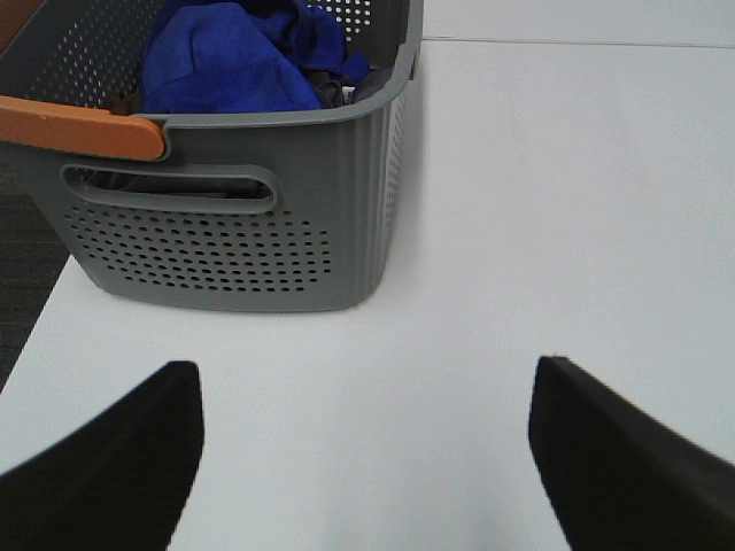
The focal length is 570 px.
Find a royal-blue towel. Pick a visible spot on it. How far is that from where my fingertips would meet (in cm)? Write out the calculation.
Where the fingertips would meet: pixel (364, 399), depth ≈ 12.1 cm
Royal-blue towel: pixel (234, 59), depth ≈ 50.4 cm
Ahead = object depth - fingertip depth = 50.4 - 12.1 = 38.3 cm
Right of the fingertips ≈ -11.5 cm
Down from the fingertips ≈ -20.1 cm
Distance = sqrt(ahead^2 + right^2 + down^2) = sqrt(38.3^2 + (-11.5)^2 + (-20.1)^2) = 44.8 cm
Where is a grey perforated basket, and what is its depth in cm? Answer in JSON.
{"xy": [230, 230], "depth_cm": 34.6}
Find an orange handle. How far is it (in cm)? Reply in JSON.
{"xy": [80, 126], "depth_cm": 28.2}
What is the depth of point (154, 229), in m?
0.35
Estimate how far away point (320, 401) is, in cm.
38.7
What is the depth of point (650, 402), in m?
0.39
